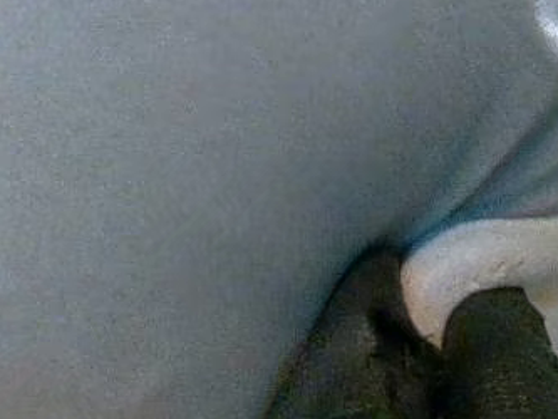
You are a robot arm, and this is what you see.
Depth-wise, of the spot at pixel (550, 156) and the spot at pixel (436, 393), the nearer is the spot at pixel (436, 393).
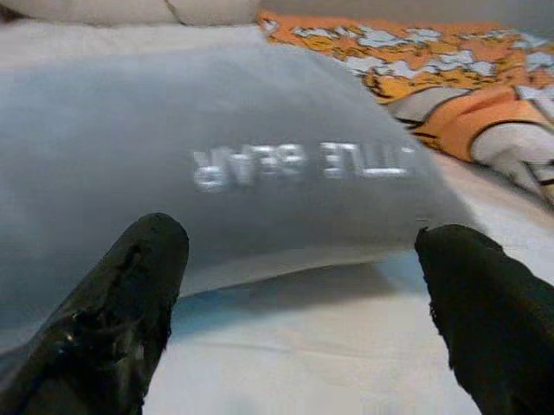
Depth-wise, of the spot at pixel (20, 188) and the spot at pixel (358, 348), the nearer is the spot at pixel (20, 188).
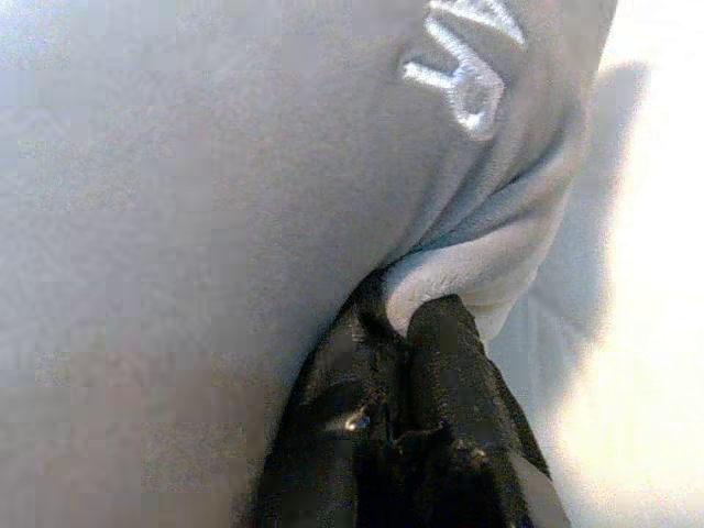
Depth-wise, of the spot at pixel (669, 503) and the spot at pixel (286, 125), the nearer is the spot at pixel (286, 125).
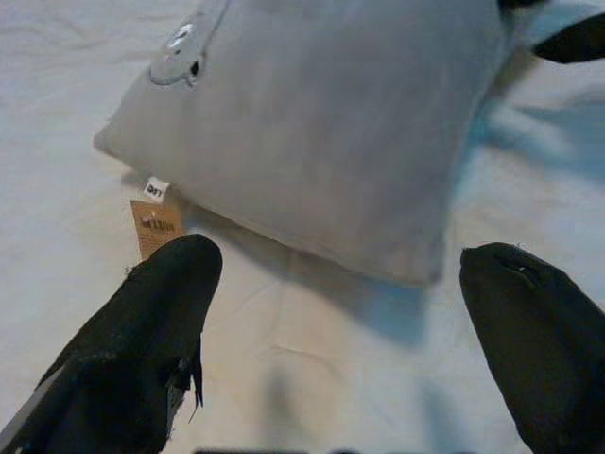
Depth-wise, of the spot at pixel (535, 162) and the spot at pixel (201, 37), the nearer is the spot at pixel (201, 37).
